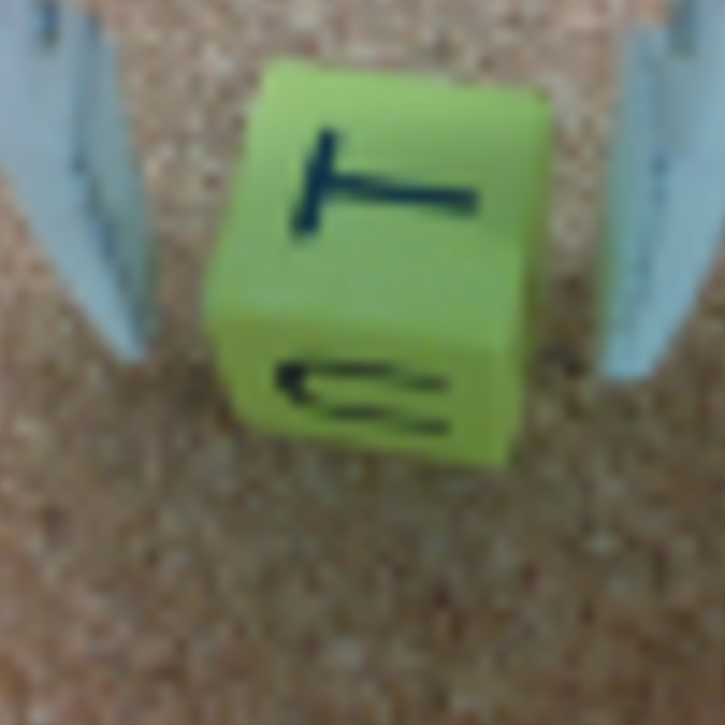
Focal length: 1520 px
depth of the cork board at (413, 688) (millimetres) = 182
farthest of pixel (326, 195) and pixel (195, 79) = pixel (195, 79)
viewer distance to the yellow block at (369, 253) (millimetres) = 175
